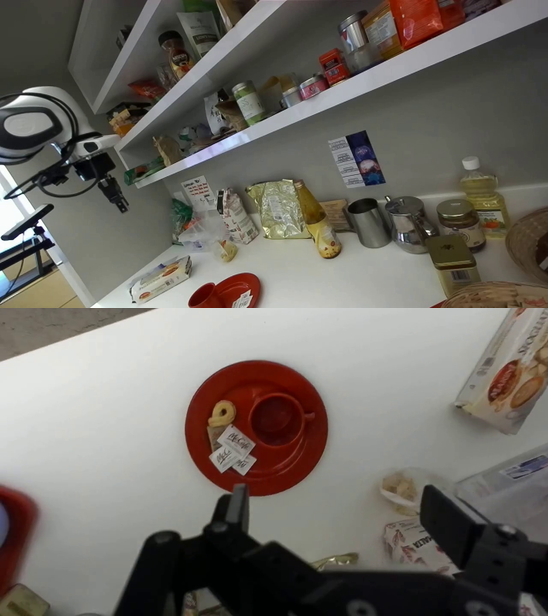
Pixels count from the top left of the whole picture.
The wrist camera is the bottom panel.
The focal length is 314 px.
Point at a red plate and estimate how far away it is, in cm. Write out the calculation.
Pixel: (309, 458)
Edge pixels: (186, 413), (326, 441)
Span in pixels = √((326 - 186)² + (441 - 413)²) = 143 px
Physical span ≈ 26.0 cm
Depth = focal length × physical span / span in pixels = 314 × 26.0 / 143 = 57.1 cm
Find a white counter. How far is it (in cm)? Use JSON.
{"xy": [120, 436], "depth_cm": 57.2}
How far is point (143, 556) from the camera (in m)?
0.097
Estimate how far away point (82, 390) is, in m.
0.536
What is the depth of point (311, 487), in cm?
64.7
